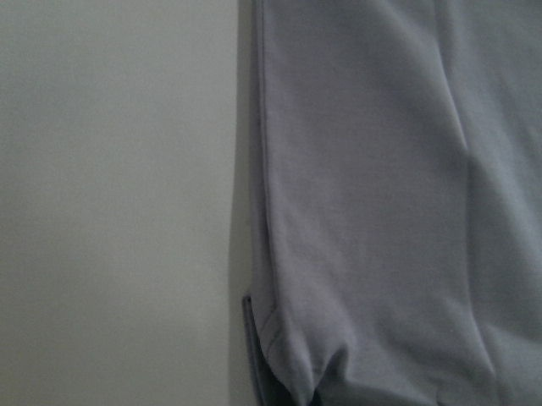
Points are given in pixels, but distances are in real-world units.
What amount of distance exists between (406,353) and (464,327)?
3.1 centimetres

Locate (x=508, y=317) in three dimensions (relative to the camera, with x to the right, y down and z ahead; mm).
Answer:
(111, 53, 184)

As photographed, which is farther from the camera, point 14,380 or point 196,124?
point 196,124

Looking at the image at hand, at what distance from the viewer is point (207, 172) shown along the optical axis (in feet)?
0.574

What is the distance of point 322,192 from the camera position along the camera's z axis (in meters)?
0.182

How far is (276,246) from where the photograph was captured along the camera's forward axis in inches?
6.71

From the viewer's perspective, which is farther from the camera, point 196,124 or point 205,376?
point 196,124

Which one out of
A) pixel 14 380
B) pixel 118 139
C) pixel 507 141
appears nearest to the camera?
pixel 14 380

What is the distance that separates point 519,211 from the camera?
0.199 meters

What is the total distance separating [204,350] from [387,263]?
0.089 m

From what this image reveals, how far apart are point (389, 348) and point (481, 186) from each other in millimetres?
94

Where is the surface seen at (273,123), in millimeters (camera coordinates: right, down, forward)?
(1, -39, 185)

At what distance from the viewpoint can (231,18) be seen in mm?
195

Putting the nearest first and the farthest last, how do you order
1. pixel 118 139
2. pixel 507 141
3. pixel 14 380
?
pixel 14 380, pixel 118 139, pixel 507 141

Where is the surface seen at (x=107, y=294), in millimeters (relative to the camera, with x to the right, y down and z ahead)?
(-65, 36, 156)

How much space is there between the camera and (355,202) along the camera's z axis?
18.4cm

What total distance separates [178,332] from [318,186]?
0.087 metres

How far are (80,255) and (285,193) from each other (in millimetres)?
89

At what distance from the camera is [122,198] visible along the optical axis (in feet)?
0.543

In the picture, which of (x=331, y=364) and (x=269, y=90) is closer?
(x=331, y=364)

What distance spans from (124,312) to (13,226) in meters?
0.056

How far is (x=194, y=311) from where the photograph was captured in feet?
0.528

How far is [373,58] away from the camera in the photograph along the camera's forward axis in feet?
0.671
